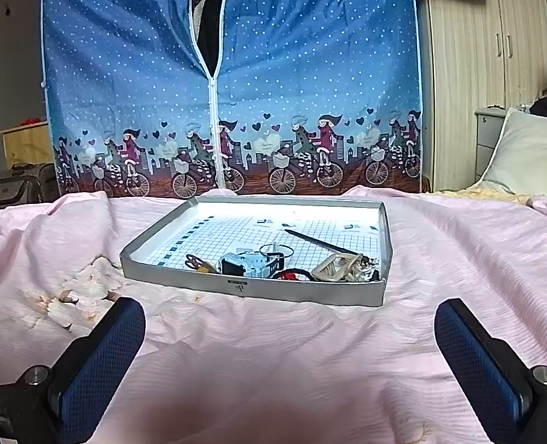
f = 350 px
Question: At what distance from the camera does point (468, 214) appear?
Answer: 0.521 metres

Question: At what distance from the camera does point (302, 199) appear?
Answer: 0.601 metres

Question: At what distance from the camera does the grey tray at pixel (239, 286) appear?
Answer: 0.389 metres

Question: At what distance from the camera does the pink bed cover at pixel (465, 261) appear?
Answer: 0.392 metres

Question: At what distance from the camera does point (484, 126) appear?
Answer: 1.156 metres

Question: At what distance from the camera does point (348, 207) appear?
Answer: 0.575 metres

